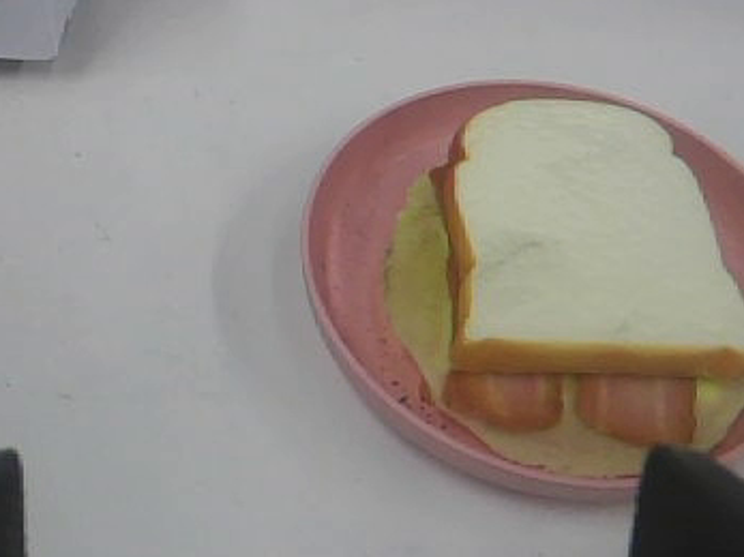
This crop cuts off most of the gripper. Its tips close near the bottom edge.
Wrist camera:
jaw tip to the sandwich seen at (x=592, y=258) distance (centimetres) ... 30
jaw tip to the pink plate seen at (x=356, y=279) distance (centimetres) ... 32
